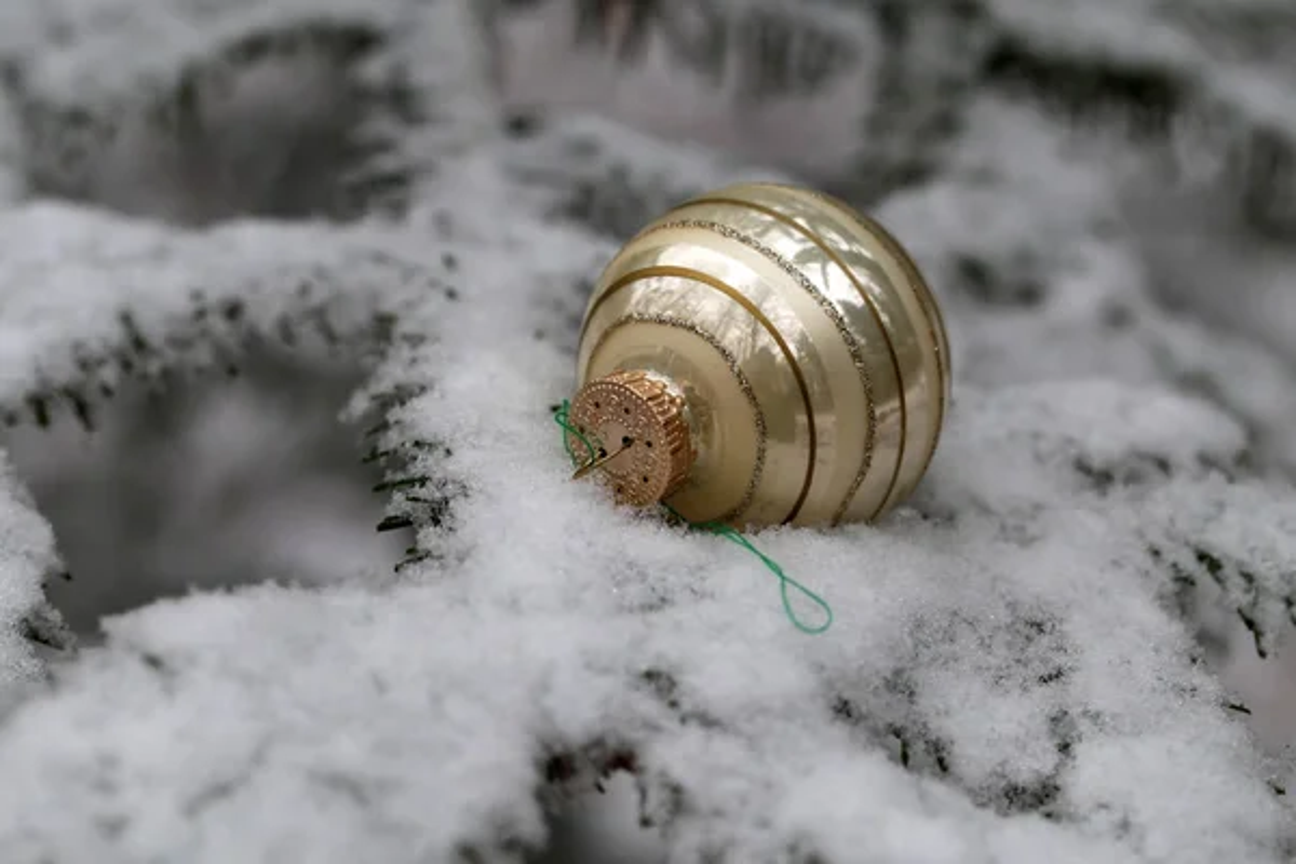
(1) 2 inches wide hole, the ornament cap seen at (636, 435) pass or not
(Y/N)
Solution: Y
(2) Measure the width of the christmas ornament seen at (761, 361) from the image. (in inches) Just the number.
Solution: 2.4
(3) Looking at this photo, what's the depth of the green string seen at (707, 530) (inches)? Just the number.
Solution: 11.8
